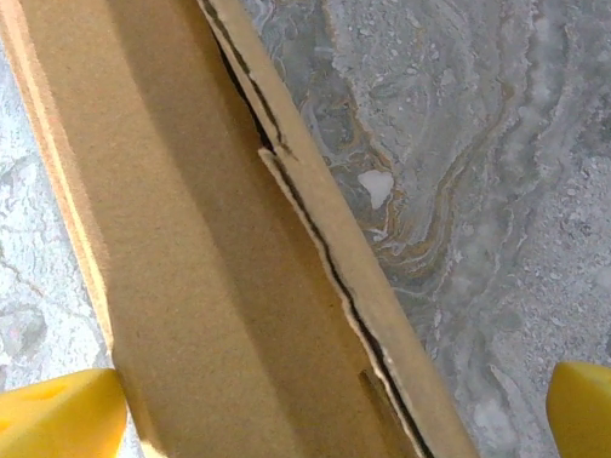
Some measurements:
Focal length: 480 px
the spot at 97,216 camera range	9.0 centimetres
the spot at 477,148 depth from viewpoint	25.4 centimetres
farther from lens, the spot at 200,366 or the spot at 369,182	the spot at 369,182
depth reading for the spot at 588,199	23.8 centimetres
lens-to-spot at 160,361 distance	8.2 centimetres
